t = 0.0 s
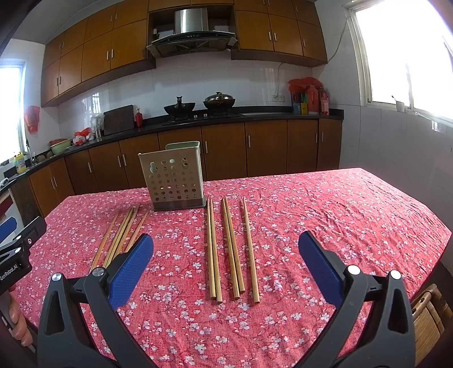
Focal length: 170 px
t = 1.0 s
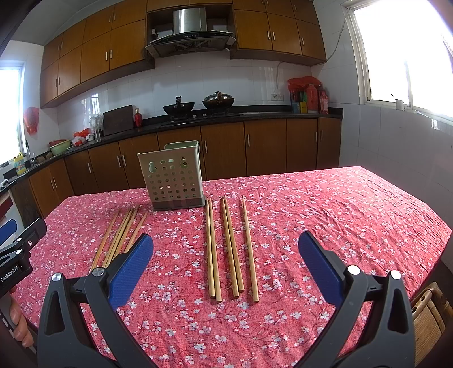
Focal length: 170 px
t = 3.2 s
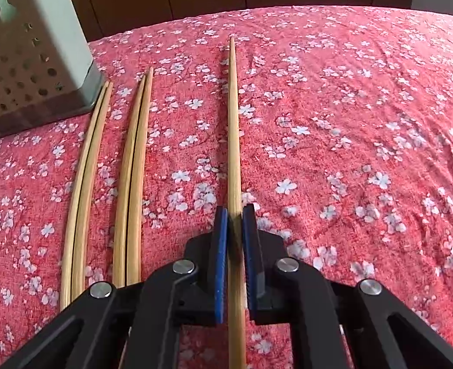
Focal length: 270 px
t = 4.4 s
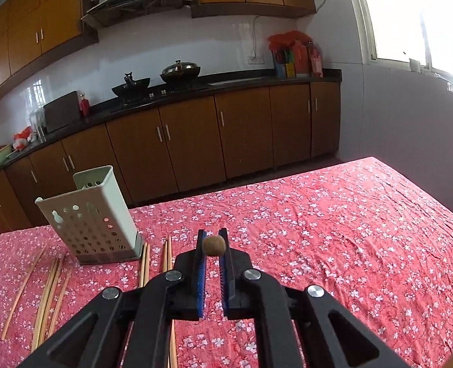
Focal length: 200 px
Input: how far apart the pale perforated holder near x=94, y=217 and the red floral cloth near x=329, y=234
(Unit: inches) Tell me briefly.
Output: Straight line: 13.8in.
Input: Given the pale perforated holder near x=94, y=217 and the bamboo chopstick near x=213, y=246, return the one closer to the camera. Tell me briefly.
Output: The bamboo chopstick is closer.
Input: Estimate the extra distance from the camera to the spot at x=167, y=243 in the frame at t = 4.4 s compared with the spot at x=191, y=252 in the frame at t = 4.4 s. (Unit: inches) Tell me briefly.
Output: The spot at x=167, y=243 in the frame at t = 4.4 s is 8.5in farther back.
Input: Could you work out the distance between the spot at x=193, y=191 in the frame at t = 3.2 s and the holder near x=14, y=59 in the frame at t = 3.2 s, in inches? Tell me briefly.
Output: ~6.7in
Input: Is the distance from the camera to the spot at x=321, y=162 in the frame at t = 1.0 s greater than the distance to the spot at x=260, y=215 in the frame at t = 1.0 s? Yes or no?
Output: yes
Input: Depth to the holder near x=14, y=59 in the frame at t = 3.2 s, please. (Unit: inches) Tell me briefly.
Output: 5.5in from the camera.
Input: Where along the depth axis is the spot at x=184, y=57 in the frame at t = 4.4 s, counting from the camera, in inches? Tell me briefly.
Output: 61.1in from the camera.
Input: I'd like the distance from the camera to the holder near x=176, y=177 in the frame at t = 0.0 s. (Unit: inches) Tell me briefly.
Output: Looks like 14.4in.
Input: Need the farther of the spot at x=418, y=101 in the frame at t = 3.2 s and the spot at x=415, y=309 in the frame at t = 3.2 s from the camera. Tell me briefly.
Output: The spot at x=418, y=101 in the frame at t = 3.2 s, it's more distant.
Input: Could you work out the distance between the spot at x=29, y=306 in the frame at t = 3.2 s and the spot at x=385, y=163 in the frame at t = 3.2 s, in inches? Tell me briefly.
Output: About 8.9in apart.
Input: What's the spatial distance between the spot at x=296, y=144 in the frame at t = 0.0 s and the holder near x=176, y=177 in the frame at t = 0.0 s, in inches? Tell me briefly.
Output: The distance is about 59.3in.
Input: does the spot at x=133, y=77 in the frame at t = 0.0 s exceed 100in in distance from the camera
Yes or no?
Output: no
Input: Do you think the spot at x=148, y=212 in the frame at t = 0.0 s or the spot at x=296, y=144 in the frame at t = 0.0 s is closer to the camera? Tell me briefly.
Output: The spot at x=148, y=212 in the frame at t = 0.0 s is in front.
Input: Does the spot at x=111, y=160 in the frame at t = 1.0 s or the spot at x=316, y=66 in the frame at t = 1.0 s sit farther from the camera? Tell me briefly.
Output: The spot at x=316, y=66 in the frame at t = 1.0 s is further away.
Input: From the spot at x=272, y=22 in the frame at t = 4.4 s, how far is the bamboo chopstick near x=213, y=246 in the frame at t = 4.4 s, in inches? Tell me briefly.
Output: approx 89.9in
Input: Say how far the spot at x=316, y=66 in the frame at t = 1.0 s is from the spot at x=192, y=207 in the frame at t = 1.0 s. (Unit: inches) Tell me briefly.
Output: 94.6in
